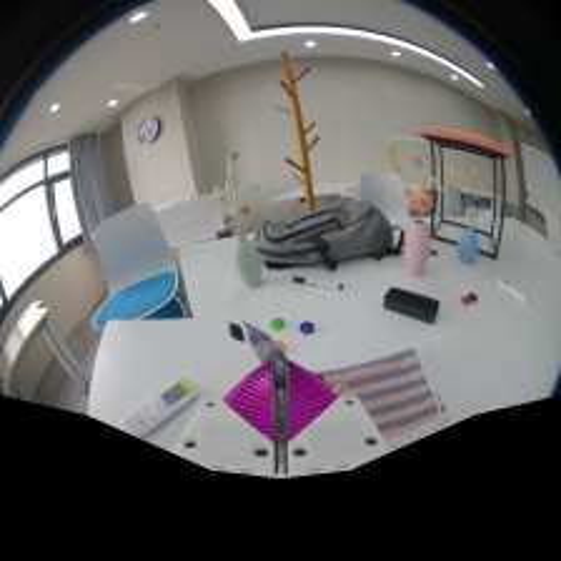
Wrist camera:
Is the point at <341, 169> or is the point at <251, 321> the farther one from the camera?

the point at <341, 169>

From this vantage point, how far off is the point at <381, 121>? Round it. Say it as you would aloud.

one hundred ninety-seven centimetres

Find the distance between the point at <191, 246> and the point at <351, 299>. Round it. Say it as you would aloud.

ninety centimetres

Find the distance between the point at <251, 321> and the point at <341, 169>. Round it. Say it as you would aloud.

two hundred fifty-three centimetres

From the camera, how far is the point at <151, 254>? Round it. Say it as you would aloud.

ninety-five centimetres

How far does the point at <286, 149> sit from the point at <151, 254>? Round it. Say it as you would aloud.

two hundred ten centimetres

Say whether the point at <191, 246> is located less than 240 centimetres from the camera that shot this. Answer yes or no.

yes

